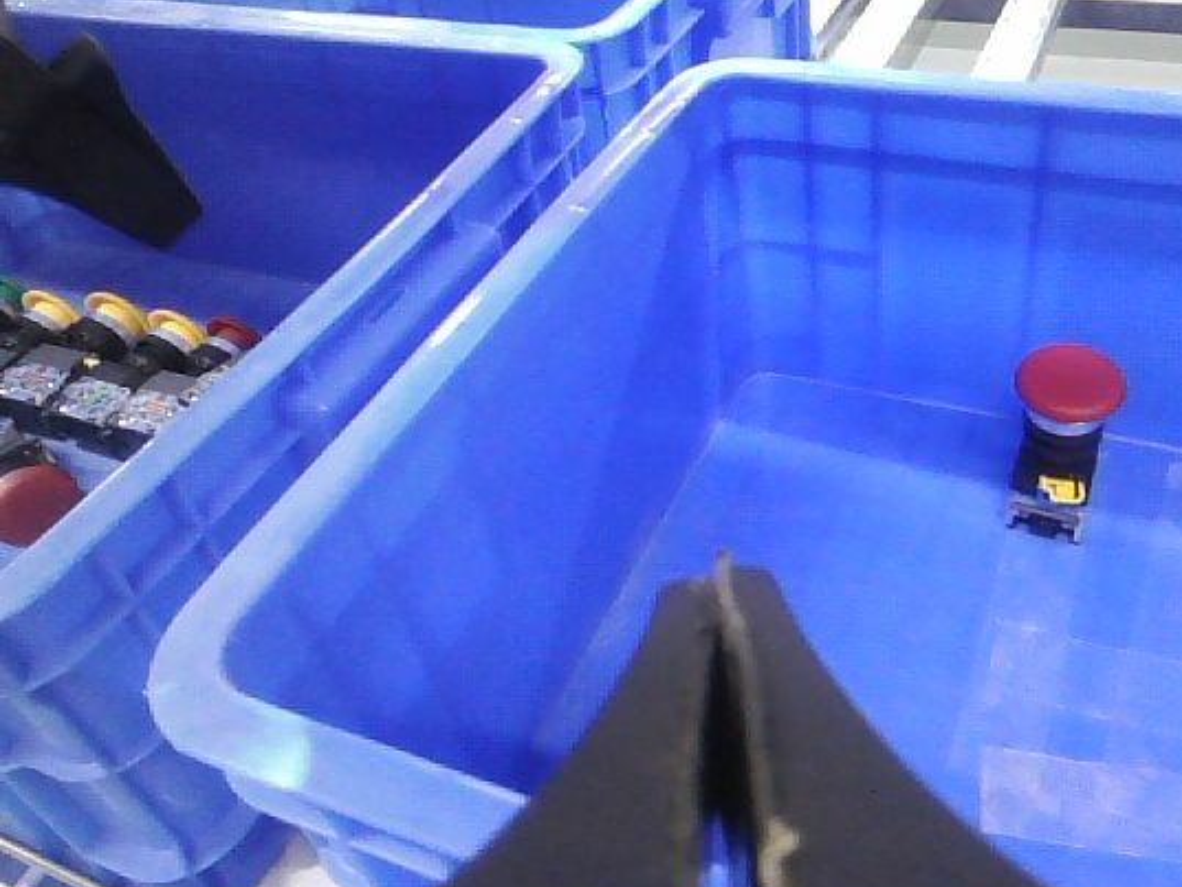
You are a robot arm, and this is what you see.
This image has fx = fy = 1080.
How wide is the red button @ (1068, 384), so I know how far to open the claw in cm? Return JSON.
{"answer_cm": 3.5}
